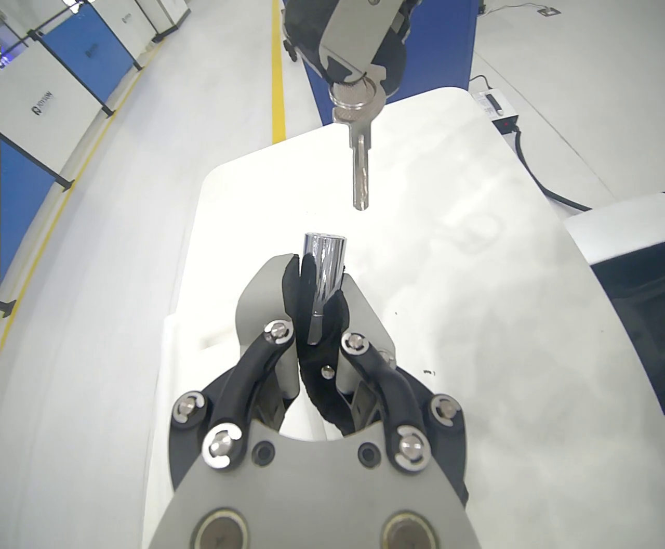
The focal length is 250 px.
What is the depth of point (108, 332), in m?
1.37
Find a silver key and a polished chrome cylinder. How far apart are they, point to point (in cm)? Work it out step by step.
Silver key: at (359, 103), depth ≈ 10.5 cm
Polished chrome cylinder: at (326, 250), depth ≈ 10.6 cm
Offset in the image plane ≈ 6.6 cm
Depth offset = 10.6 − 10.5 = 0.1 cm
Straight-line distance = √(offset in the image plane² + depth offset²) = √(6.6² + 0.1²) = 6.6 cm
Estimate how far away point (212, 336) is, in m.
0.36
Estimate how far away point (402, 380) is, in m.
0.08
